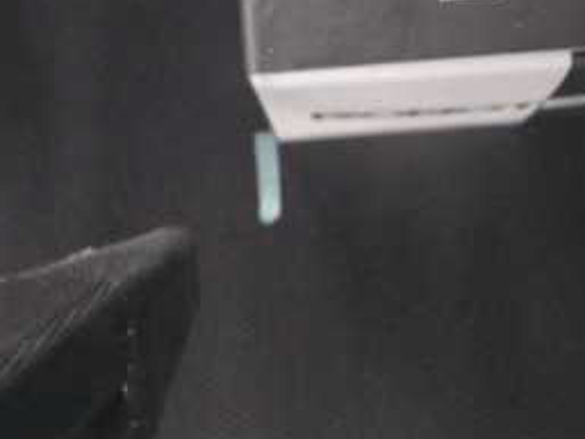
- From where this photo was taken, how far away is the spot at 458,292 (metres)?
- The depth of the spot at 458,292 is 0.212 metres.
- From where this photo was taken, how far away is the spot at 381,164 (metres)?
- The depth of the spot at 381,164 is 0.213 metres.
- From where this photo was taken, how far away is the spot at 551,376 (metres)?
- The depth of the spot at 551,376 is 0.211 metres.
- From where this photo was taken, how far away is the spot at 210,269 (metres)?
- The depth of the spot at 210,269 is 0.213 metres.
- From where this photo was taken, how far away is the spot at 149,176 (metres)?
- The depth of the spot at 149,176 is 0.214 metres.
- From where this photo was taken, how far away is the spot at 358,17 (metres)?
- The depth of the spot at 358,17 is 0.160 metres.
